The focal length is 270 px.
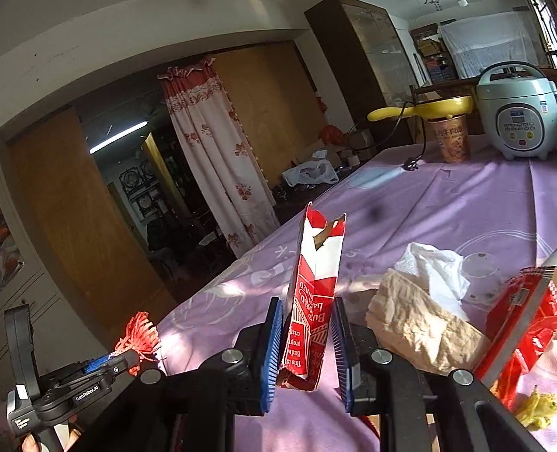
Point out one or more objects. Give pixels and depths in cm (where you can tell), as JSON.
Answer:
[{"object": "yellow scrap", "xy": [536, 410]}, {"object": "rice cooker", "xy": [518, 111], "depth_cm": 33.3}, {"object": "table", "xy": [503, 220], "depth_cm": 28.3}, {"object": "crumpled brown paper bag", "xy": [420, 330], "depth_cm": 17.8}, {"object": "red snack wrapper", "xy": [520, 325], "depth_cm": 11.1}, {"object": "flattened red-and-white carton", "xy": [313, 299], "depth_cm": 11.8}]

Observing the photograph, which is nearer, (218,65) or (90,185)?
(90,185)

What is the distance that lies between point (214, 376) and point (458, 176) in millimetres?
579

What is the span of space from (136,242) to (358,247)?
156.3 centimetres

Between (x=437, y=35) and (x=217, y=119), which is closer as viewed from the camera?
(x=217, y=119)

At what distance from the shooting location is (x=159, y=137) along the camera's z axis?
3.625 m

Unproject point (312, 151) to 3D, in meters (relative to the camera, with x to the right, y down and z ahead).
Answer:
(0.294, -0.670, 2.327)

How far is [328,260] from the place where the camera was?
0.434 feet

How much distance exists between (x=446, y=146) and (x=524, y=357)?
22.21 inches

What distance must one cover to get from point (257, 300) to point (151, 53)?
1.710 meters

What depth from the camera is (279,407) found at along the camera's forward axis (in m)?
0.203

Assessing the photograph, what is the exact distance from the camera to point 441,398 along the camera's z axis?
55 mm

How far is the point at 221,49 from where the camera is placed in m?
1.824

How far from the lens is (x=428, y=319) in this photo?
0.177 meters

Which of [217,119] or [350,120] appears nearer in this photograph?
[217,119]

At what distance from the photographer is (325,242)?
137 millimetres

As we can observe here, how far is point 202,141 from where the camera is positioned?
1.804 meters

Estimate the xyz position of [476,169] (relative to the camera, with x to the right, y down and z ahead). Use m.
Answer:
(0.419, -0.129, 0.455)
